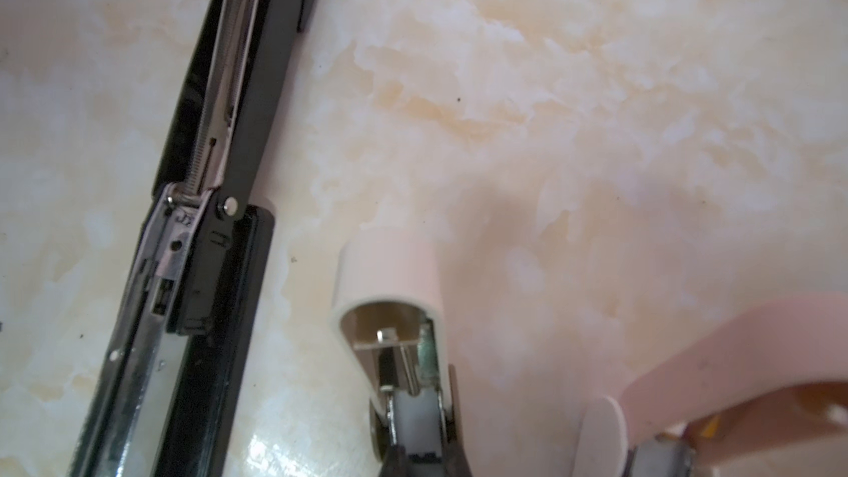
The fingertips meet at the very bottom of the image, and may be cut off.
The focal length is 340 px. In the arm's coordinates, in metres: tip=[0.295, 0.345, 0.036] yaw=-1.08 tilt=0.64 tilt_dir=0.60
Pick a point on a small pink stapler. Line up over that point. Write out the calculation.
Small pink stapler: pixel (796, 374)
Going straight down, the gripper lands at: (418, 462)
Error right in the picture ≈ 0.066 m
Error up in the picture ≈ 0.027 m
Picture right, in the arm's axes = (cos(yaw), sin(yaw)) = (cos(-1.08), sin(-1.08)) = (0.471, -0.882)
Picture up, in the arm's axes = (-sin(yaw), cos(yaw)) = (0.882, 0.471)
Move = error right × picture right + error up × picture up = 0.066 × (0.471, -0.882) + 0.027 × (0.882, 0.471) = (0.055, -0.045) m
Target = tip + move = (0.295, 0.345) + (0.055, -0.045) = (0.350, 0.300) m
Length of the move = √(0.055² + (-0.045)²) = 0.071 m
Lined up before moving (within 0.02 m)? 0.071 ≥ 0.02, so no
